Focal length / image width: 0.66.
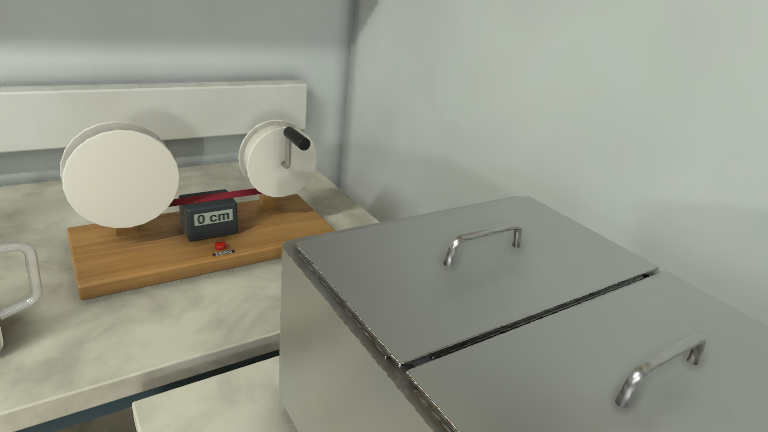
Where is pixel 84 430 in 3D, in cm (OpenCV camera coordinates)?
(-71.6, 51.3, 122.9)

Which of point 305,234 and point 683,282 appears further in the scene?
point 305,234

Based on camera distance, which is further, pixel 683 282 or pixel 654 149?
pixel 654 149

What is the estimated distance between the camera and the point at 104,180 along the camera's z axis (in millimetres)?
714

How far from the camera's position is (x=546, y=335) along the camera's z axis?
15.53 inches

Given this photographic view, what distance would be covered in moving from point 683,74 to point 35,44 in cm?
103.4

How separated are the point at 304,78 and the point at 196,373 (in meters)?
0.780

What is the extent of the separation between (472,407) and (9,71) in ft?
3.299

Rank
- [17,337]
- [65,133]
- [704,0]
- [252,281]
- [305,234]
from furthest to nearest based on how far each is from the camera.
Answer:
[65,133]
[305,234]
[252,281]
[17,337]
[704,0]

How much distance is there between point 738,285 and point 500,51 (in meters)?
0.487

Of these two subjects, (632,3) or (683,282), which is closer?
(683,282)

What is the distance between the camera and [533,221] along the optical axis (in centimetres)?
57.5

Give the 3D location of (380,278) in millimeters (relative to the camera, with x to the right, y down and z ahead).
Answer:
(-3, 53, 439)

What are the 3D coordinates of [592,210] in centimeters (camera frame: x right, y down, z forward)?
(30.5, -0.8, 75.2)

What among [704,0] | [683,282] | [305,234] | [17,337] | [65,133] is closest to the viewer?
[683,282]

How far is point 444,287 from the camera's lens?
0.438 meters

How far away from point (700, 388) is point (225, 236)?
27.24 inches

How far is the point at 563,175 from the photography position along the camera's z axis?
78.5 centimetres

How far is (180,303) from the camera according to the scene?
0.721 metres

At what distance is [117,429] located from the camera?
124.1 cm

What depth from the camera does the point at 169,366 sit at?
619 millimetres

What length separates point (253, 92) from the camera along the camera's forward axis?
1.122 m

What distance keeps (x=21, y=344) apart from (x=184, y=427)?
0.250 meters
